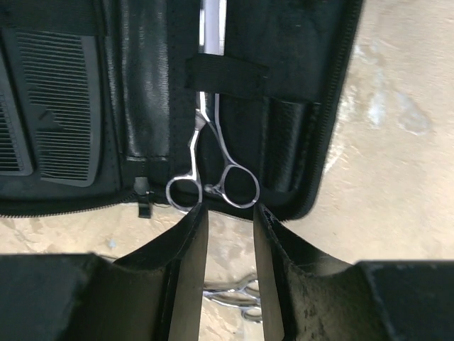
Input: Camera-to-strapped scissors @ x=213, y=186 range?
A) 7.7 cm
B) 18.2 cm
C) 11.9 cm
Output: B
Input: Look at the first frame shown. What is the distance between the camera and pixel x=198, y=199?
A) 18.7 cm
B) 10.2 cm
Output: A
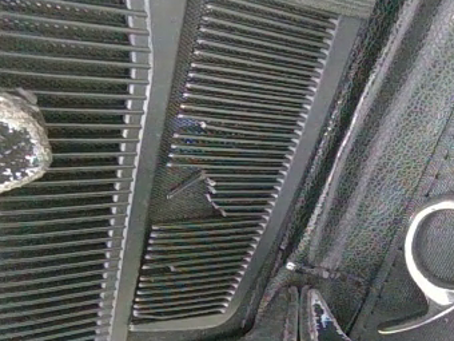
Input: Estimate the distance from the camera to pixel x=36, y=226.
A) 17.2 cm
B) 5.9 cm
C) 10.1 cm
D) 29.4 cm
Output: C
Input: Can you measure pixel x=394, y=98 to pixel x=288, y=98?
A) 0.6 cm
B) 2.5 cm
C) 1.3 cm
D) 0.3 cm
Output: B
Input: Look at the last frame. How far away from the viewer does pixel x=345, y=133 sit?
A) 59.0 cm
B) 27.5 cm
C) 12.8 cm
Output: C
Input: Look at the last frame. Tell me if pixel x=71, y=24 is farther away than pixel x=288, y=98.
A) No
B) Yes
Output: A
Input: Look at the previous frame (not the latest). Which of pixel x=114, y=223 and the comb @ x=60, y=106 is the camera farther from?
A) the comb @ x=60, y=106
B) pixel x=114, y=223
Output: B
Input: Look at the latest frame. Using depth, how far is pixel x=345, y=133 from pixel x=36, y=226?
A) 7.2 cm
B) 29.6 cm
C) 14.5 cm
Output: A
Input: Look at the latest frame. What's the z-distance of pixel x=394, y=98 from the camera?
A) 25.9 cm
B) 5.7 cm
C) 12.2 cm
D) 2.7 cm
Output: C
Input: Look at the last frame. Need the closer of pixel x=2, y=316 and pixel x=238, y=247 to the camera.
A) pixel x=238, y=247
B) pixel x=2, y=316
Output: B
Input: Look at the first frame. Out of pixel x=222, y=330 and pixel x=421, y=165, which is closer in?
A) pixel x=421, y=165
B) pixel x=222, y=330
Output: A
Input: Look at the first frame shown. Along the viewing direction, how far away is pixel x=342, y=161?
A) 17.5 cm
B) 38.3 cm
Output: A
